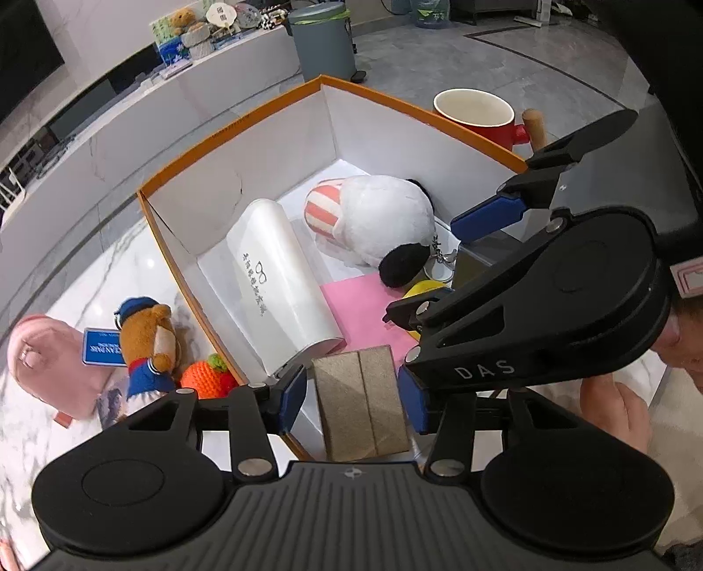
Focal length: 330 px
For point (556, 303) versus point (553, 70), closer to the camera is point (556, 303).
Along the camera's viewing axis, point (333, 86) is 28 cm out.
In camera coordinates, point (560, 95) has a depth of 114 cm.
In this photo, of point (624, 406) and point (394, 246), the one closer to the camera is point (624, 406).
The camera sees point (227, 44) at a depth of 115 cm.
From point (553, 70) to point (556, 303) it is 211 cm.
